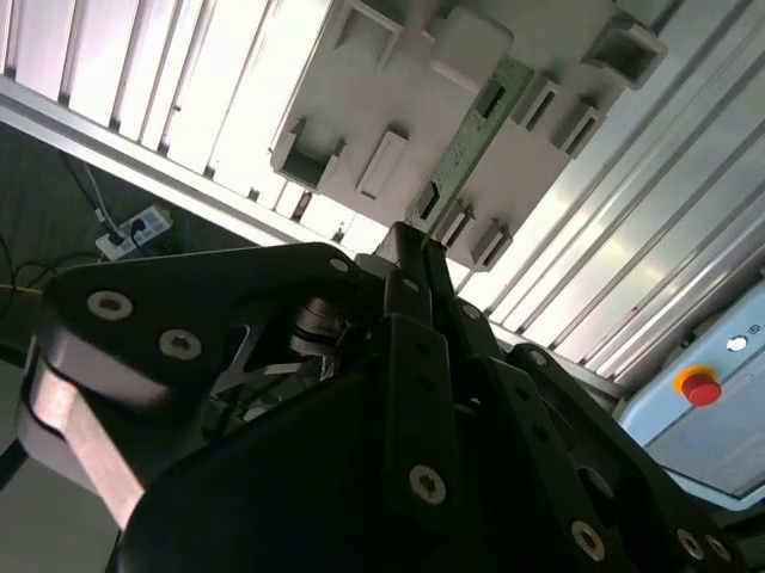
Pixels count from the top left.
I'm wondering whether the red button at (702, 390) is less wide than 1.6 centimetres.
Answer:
No
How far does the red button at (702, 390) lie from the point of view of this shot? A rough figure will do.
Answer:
Somewhere near 42 centimetres.
